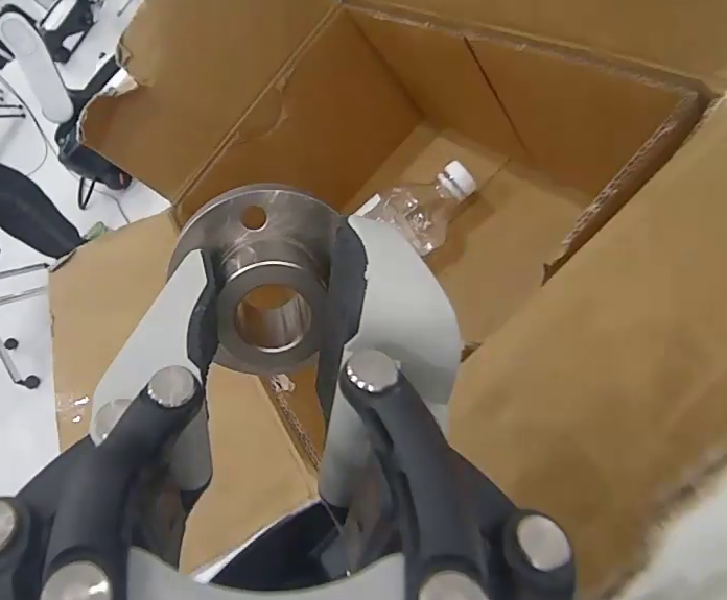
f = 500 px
Prompt: Depth to the surface at (640,302), please. (in millimeters)
Response: about 169 mm

Prompt: Along the viewing direction, how far away is the surface at (36,356) in millimeters?
Response: about 2114 mm

Prompt: Give me the range from the camera to the surface at (535,221). (in millimeters)
Response: about 406 mm

Prompt: Checking: how far is the surface at (13,509) from my camera right now in millimeters?
Response: about 64 mm

